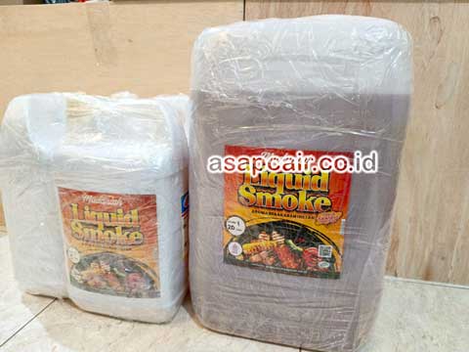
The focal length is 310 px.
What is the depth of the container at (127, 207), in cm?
49.6
